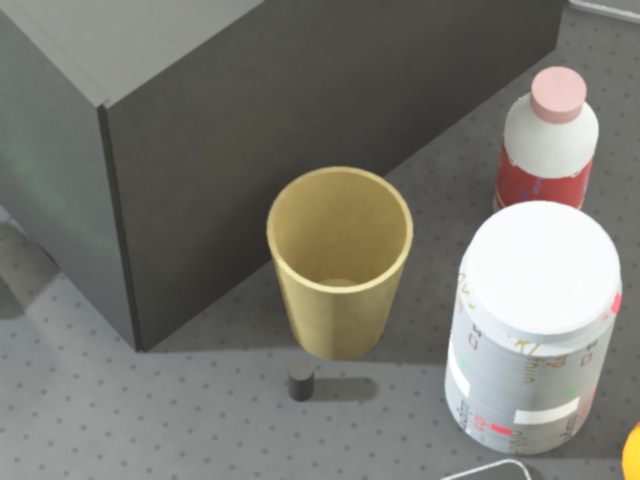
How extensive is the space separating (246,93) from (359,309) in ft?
0.472

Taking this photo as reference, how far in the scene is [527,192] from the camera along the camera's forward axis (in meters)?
1.175

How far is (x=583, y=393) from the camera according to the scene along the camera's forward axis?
1.102 metres

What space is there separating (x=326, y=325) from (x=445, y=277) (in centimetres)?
10.9

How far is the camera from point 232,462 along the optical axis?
114.9 centimetres

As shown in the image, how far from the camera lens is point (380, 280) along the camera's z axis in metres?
1.088

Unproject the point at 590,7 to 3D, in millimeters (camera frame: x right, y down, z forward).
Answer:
(173, -149, 1300)

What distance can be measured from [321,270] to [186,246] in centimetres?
10.5

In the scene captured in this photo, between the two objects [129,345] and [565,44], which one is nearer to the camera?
[129,345]

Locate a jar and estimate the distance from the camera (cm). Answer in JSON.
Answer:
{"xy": [531, 326], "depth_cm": 102.4}

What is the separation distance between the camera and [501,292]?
3.391 feet

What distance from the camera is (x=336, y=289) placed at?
1085mm

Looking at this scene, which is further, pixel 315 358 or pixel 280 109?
pixel 315 358

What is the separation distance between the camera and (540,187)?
116.5cm

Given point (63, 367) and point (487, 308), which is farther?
point (63, 367)

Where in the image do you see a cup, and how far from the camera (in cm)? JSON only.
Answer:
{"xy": [339, 250], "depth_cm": 118.1}

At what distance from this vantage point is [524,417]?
1103 millimetres

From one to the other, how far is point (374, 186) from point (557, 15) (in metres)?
0.208

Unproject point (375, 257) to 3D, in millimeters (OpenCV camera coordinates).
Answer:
(32, 10, 1170)
